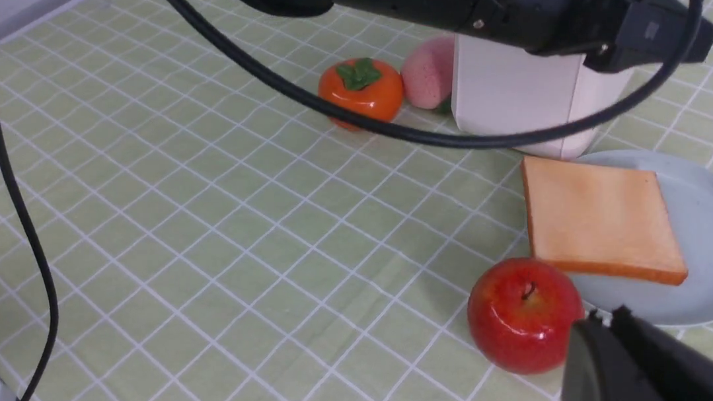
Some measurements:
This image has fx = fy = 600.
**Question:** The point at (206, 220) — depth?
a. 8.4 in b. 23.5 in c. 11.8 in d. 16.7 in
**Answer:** b. 23.5 in

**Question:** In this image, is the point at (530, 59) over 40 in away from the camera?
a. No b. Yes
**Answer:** a. No

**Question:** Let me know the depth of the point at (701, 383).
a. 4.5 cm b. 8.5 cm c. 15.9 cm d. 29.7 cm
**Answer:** b. 8.5 cm

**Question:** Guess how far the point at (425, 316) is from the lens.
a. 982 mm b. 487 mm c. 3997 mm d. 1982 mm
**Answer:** b. 487 mm

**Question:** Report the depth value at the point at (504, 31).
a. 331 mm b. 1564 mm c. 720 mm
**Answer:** a. 331 mm

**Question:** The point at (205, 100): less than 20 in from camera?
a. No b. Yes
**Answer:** a. No

